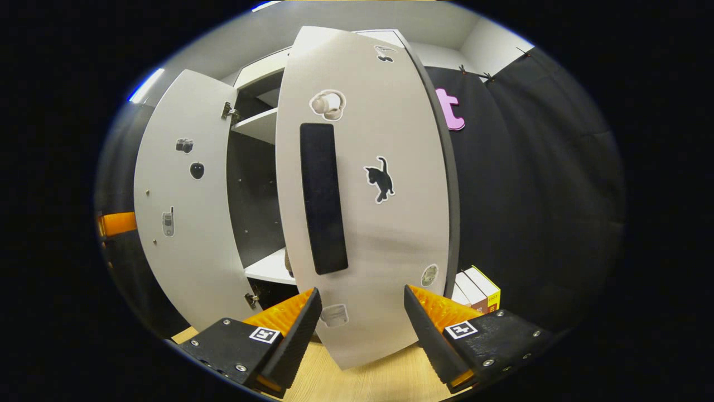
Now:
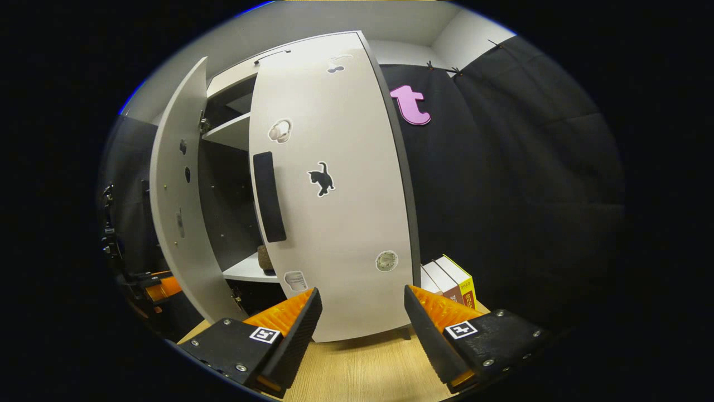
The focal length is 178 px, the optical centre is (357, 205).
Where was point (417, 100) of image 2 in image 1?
[452, 105]
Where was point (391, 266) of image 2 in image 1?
[432, 280]
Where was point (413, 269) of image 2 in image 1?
[446, 280]
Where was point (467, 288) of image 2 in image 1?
[493, 301]
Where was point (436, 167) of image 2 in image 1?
[469, 175]
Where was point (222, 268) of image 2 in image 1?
[244, 265]
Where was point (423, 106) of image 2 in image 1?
[457, 111]
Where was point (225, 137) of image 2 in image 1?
[254, 129]
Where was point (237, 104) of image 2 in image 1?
[268, 97]
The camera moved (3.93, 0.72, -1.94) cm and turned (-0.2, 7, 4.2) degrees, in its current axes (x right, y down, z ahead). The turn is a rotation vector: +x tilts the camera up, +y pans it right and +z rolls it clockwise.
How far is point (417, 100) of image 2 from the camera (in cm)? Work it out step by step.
Match in image 1: (452, 105)
Lens distortion: too large to triangulate
Depth ≈ 76.1 cm
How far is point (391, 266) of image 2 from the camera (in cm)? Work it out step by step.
Match in image 1: (432, 280)
Lens distortion: too large to triangulate
Depth ≈ 30.9 cm
